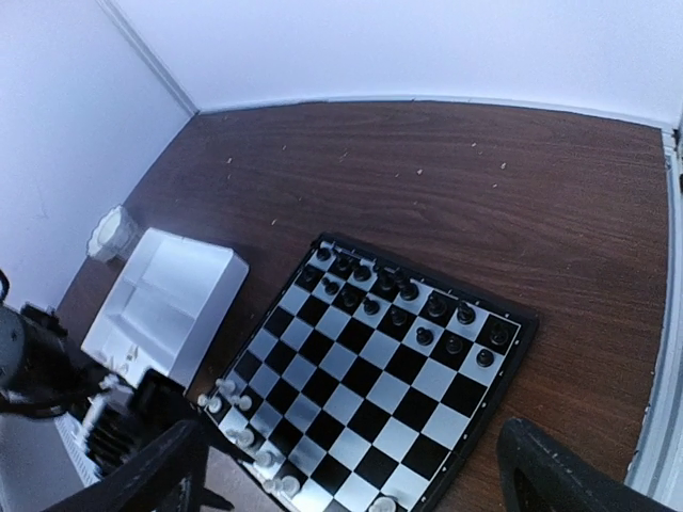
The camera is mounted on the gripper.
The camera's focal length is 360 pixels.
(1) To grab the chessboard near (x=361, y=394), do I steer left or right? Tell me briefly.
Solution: That's right.
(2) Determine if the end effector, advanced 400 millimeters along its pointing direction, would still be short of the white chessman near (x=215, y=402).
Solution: no
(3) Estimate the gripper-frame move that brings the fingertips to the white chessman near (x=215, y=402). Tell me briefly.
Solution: It's 155 millimeters left, 221 millimeters down and 212 millimeters forward.
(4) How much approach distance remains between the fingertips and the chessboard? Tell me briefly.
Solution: About 184 millimeters along the axis.
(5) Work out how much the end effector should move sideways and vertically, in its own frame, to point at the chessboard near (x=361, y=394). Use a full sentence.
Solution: It's 11 millimeters right and 167 millimeters down in the gripper's frame.
